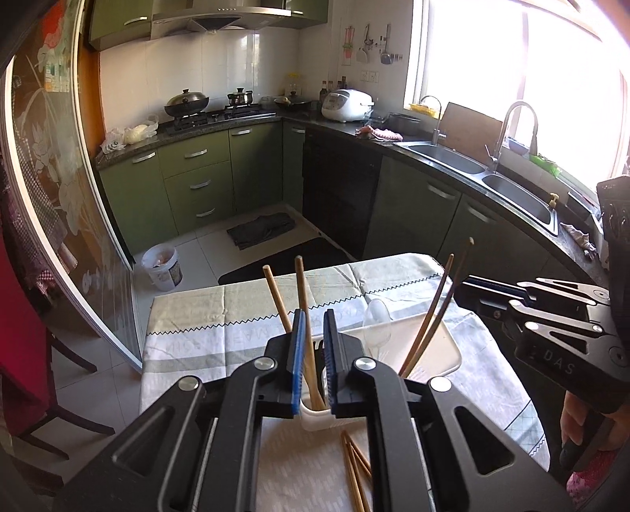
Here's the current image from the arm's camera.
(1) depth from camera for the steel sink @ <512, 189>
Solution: 82.3 centimeters
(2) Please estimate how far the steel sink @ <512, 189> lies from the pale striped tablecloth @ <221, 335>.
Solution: 126.7 centimeters
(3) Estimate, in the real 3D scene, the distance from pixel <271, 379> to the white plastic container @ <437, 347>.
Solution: 17.3 centimeters
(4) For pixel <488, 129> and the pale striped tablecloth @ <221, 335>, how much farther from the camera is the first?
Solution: 53.6 centimeters
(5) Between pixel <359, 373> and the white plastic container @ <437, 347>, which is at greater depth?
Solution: the white plastic container @ <437, 347>
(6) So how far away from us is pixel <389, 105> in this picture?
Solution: 135.1 centimeters
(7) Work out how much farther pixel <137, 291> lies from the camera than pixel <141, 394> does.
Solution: 99.1 centimeters
